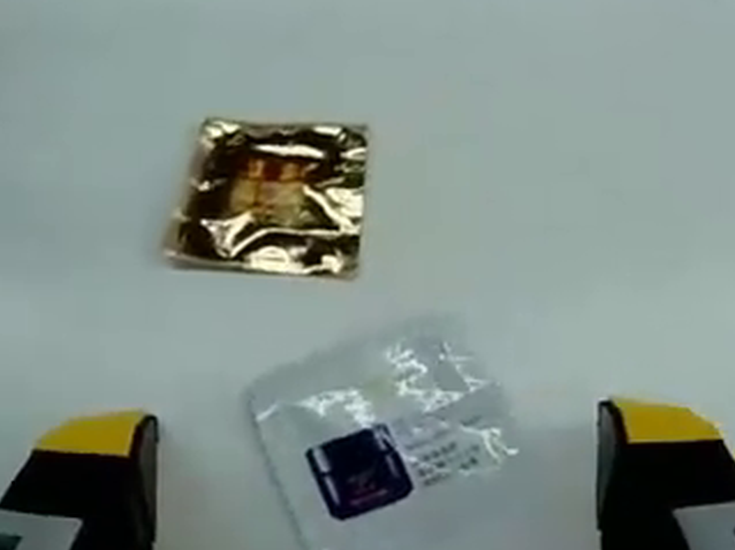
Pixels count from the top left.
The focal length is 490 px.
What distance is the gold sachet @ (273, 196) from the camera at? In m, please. 0.164 m.
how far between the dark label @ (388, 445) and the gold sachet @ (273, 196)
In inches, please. Around 3.5 in, point to point.
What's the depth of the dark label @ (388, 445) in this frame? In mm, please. Roughly 129 mm from the viewpoint.
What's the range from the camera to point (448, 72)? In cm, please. Close to 19.7 cm.
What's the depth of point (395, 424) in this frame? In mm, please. Depth: 132 mm.
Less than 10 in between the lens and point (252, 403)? yes
